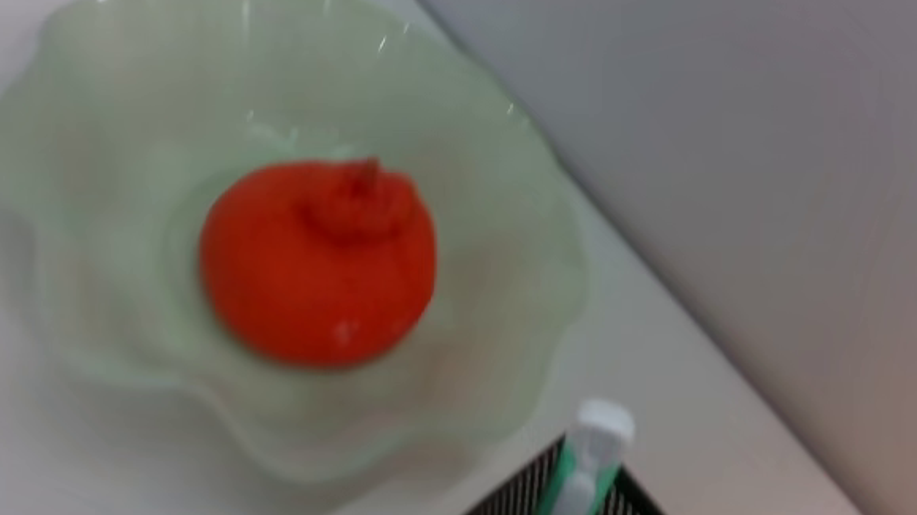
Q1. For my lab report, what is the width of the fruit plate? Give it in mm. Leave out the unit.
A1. 221

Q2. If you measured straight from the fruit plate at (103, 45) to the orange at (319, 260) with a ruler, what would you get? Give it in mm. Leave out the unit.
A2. 117

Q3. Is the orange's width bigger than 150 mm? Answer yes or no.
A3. no

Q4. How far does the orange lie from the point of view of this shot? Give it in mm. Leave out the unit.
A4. 336

